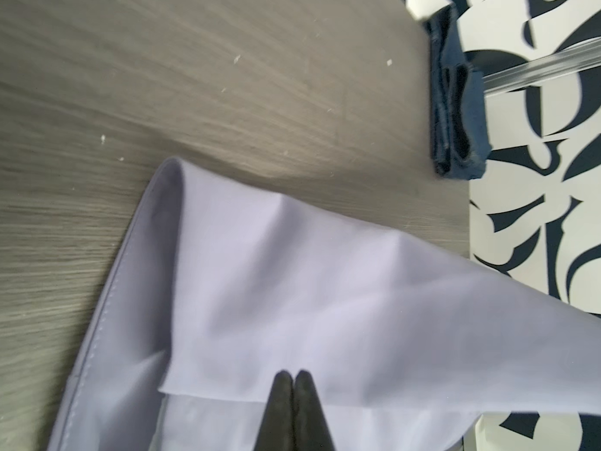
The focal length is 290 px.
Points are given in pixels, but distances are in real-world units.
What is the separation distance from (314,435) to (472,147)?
21.49 inches

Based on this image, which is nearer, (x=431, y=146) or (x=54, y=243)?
(x=54, y=243)

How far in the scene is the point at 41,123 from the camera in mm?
133

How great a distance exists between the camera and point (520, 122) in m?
0.679

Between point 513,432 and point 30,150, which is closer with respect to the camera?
point 30,150

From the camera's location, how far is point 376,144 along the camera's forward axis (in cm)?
37.0

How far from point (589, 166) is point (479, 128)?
232 millimetres

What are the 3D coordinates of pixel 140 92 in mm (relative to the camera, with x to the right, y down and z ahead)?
(-94, -73, 165)

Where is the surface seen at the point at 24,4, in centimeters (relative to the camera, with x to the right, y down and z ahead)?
(-12.8, -9.5, 12.9)

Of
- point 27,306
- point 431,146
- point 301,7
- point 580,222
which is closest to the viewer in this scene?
point 27,306

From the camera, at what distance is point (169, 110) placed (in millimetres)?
177

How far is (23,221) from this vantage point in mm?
127

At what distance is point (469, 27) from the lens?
55.3cm

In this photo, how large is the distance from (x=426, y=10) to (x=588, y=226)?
1.641ft

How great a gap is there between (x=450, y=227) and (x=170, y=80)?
0.551m

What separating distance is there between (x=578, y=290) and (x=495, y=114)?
0.394 meters

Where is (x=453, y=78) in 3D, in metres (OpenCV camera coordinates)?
(0.271, -0.244, 0.527)

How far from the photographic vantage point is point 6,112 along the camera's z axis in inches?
4.88

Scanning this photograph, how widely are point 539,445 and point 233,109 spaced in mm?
846

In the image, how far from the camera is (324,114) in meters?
0.293

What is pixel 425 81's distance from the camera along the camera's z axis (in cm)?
49.8

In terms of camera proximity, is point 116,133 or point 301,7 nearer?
point 116,133

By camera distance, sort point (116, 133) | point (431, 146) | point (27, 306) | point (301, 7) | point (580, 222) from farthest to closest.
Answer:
1. point (580, 222)
2. point (431, 146)
3. point (301, 7)
4. point (116, 133)
5. point (27, 306)
